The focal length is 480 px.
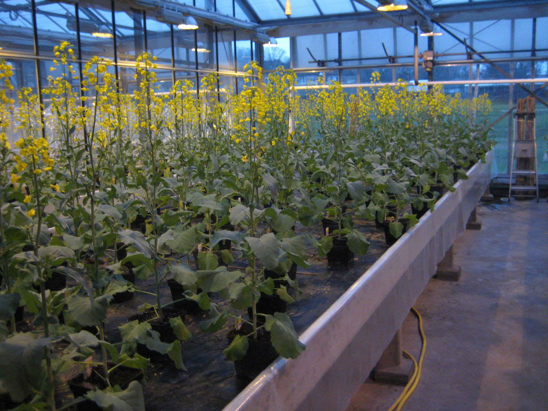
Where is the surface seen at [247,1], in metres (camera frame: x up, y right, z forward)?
(5.76, -0.76, 13.50)

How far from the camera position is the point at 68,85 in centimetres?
310

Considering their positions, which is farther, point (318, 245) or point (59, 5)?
point (59, 5)

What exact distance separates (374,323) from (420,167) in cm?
243

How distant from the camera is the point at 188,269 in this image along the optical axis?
6.59 ft

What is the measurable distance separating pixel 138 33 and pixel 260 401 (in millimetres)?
9633

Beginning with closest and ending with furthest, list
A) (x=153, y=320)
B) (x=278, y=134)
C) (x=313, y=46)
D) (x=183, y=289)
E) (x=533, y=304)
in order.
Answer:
(x=153, y=320) → (x=183, y=289) → (x=278, y=134) → (x=533, y=304) → (x=313, y=46)

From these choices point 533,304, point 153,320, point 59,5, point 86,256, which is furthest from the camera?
point 59,5

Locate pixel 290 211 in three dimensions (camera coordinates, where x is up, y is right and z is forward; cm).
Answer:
(-3, 8, 227)

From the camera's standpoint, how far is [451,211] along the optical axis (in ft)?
17.1

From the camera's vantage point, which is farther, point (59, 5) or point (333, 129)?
point (59, 5)

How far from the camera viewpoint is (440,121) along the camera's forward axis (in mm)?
7680

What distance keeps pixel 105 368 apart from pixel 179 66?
32.9ft

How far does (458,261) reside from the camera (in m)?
7.17

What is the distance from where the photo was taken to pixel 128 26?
9555 mm

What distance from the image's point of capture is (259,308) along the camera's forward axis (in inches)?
98.9

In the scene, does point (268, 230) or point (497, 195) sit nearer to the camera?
point (268, 230)

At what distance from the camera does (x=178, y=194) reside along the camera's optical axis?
341 cm

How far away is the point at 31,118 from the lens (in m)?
7.93

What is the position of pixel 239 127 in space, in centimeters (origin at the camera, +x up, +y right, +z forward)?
(78, -35, 481)

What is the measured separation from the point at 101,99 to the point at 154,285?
1.18m

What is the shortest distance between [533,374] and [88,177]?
12.8ft

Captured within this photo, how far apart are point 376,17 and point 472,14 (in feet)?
7.83
